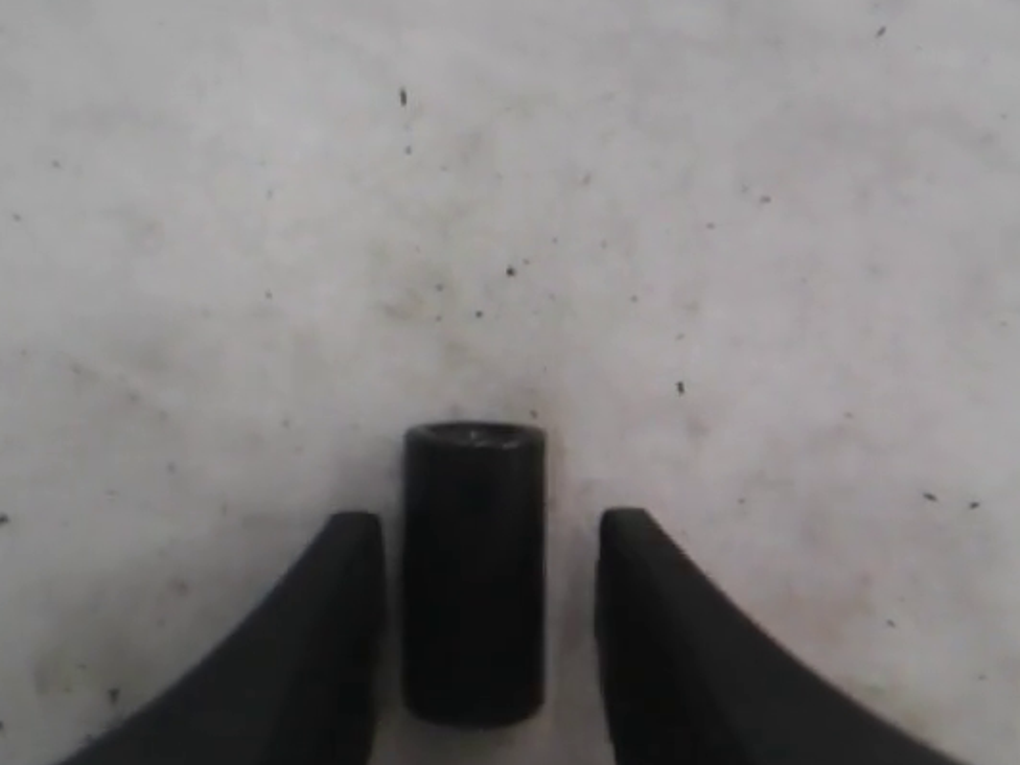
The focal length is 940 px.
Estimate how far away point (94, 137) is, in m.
0.117
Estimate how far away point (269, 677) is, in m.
0.078
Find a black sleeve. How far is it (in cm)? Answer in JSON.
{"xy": [474, 572], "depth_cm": 11.1}
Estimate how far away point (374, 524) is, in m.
0.110
